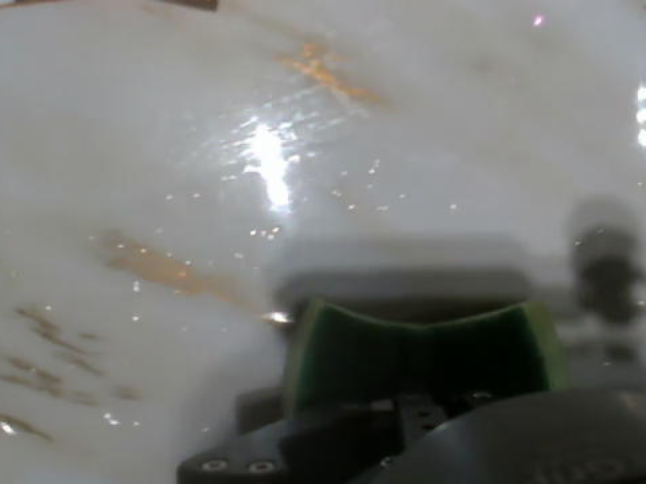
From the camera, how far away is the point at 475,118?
230 mm

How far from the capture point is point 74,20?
22.1 centimetres

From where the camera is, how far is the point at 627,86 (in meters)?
0.232

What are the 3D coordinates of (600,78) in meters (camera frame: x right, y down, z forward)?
(0.105, -0.062, 0.232)

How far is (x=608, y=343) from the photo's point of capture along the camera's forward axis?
0.770ft

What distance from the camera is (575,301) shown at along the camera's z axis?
0.766ft

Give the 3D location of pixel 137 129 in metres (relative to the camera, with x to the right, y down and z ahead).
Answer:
(-0.068, -0.041, 0.223)

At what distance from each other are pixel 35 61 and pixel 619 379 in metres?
0.248

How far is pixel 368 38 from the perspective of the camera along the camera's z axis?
0.744ft

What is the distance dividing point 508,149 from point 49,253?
17.4cm

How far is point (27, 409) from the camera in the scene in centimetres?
22.3

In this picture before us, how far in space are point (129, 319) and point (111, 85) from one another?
0.281 ft

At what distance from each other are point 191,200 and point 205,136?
0.080ft

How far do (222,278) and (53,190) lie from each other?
6.9cm

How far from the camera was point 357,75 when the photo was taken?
22.7cm

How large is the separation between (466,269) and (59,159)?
0.156m

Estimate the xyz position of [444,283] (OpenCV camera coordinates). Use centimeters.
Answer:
(4.6, 1.6, 23.1)

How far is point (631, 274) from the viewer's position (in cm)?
23.4
